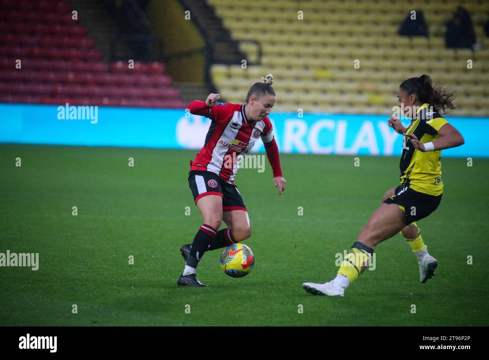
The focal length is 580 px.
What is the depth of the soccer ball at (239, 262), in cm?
504.3
